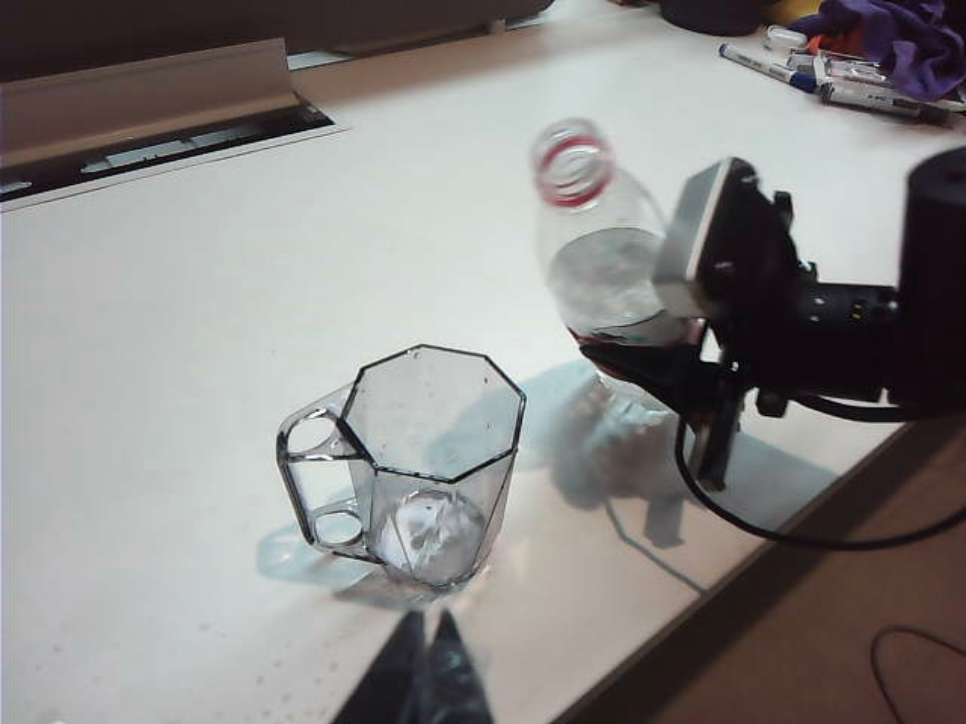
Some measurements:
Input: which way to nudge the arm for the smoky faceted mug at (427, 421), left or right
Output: Left.
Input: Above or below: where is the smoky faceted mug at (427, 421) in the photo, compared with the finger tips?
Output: Above.
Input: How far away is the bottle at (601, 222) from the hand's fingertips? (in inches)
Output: 9.9 in.
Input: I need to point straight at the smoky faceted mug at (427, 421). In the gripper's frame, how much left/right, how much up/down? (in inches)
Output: Left: 1.0 in, then down: 4.2 in.
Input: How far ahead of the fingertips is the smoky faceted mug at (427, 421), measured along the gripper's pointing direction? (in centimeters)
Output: 21.3 cm.
